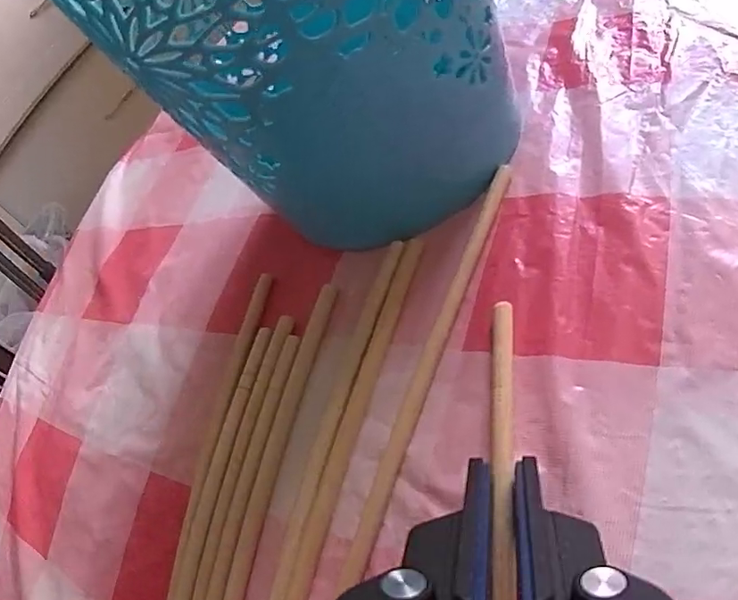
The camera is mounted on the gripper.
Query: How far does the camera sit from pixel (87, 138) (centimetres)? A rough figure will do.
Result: Looks like 113 centimetres.
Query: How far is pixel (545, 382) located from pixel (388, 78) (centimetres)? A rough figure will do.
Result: About 9 centimetres, straight-line.
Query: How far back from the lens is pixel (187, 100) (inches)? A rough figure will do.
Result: Close to 5 inches.
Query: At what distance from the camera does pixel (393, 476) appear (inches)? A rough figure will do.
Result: Pixel (393, 476) sits about 6 inches away.
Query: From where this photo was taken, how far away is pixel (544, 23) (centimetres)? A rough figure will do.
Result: The camera is 22 centimetres from pixel (544, 23).
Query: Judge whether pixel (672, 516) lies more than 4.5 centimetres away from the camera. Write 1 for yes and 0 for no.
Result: 1
